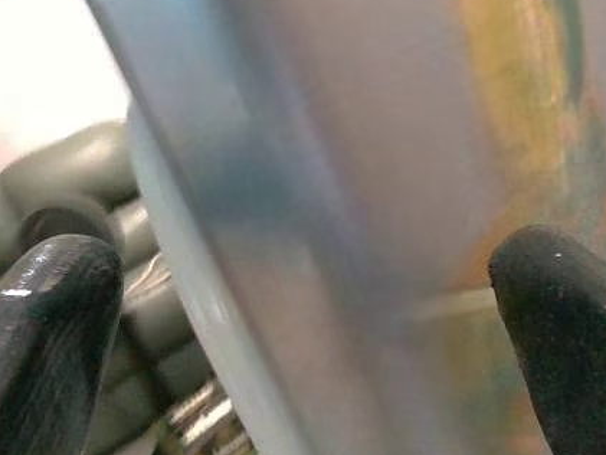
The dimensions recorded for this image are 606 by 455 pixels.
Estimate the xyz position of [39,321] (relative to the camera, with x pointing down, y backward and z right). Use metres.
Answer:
(0.012, -0.069, -0.032)

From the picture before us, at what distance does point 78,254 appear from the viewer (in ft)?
0.287

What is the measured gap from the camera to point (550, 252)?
8.8 cm

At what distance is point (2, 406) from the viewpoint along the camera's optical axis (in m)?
0.059

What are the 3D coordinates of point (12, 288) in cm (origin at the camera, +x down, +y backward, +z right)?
(0.8, -7.3, -3.8)

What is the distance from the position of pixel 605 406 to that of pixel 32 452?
0.069 meters

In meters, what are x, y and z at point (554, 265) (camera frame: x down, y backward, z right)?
(0.005, -0.085, 0.036)

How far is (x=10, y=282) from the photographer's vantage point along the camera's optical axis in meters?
0.075

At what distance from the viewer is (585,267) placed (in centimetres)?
8.1

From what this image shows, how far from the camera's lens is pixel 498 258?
10.2cm

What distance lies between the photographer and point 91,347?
0.271 feet

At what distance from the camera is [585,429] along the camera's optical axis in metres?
0.078

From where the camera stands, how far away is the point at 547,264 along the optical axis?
3.39 inches
